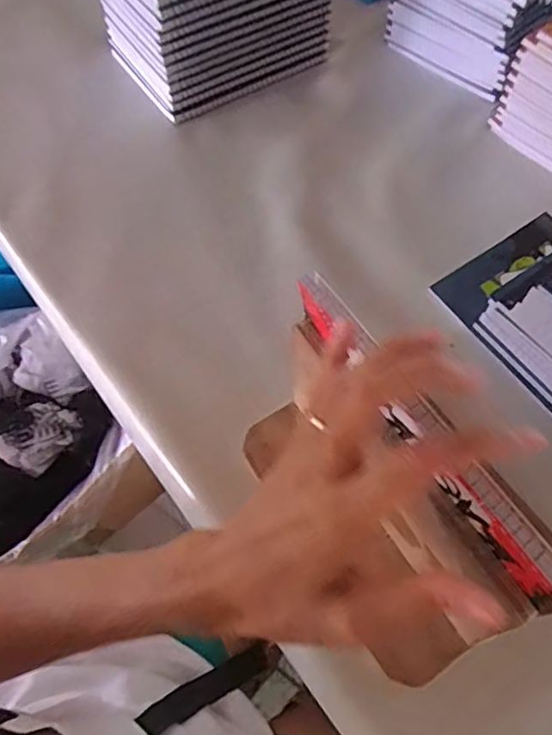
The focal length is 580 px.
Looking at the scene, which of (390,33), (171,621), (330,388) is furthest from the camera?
(390,33)

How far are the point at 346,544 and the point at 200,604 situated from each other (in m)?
0.080

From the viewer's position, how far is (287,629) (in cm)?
25.0

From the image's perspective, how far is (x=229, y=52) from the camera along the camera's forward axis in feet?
1.815

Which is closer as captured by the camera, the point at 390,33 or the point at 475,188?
the point at 475,188

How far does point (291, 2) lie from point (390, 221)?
24.0 cm

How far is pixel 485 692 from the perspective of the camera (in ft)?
1.276

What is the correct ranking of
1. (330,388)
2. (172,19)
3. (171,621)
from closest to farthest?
(330,388)
(171,621)
(172,19)

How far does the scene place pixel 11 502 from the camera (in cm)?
61.0

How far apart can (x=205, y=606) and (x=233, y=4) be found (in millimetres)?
500

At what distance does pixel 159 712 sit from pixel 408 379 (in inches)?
13.26

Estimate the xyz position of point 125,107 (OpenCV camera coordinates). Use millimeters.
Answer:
(-160, -277, 617)

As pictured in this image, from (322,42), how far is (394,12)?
0.274ft

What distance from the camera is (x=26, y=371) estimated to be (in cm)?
56.8

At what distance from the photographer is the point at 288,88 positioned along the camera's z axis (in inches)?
23.67

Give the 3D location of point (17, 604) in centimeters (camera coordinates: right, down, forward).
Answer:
(-13.2, 12.1, 31.5)

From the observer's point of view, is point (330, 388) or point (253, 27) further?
point (253, 27)

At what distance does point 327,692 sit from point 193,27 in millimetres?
543

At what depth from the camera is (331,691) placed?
1.340 ft

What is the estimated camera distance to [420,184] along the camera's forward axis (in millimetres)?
530

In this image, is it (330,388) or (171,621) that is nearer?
(330,388)

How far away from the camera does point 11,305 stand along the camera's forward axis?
0.599 meters

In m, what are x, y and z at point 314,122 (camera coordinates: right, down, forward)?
(0.039, -0.247, 0.570)
